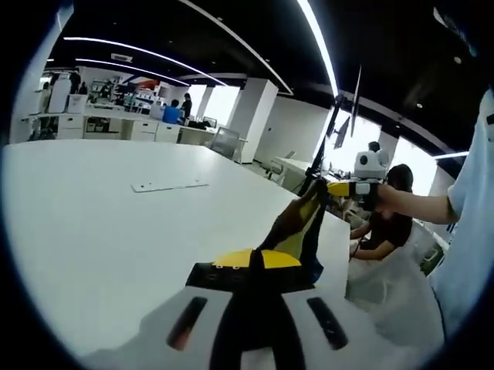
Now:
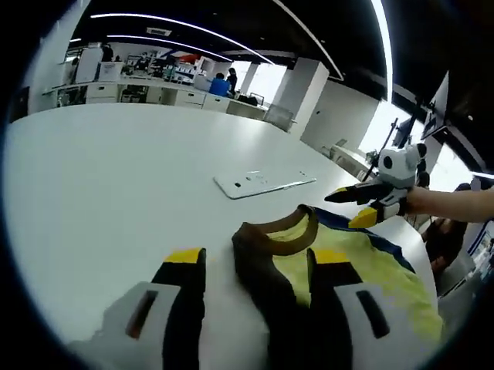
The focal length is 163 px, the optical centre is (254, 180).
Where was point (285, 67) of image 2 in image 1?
[238, 87]
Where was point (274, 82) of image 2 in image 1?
[228, 102]
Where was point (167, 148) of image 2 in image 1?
[115, 170]
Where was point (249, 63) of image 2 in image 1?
[205, 86]
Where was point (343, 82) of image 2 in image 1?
[292, 96]
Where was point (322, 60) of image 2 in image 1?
[269, 78]
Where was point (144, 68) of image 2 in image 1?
[107, 97]
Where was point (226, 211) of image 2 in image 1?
[134, 197]
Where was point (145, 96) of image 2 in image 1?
[108, 125]
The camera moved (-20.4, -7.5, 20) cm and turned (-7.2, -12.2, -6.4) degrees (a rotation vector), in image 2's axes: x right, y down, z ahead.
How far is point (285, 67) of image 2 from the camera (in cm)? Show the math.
Same point in image 1: (238, 87)
Lens distortion: too large to triangulate
Depth by eye ≈ 433.1 cm
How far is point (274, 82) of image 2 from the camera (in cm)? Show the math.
Same point in image 1: (228, 102)
Lens distortion: too large to triangulate
Depth by eye ≈ 463.2 cm
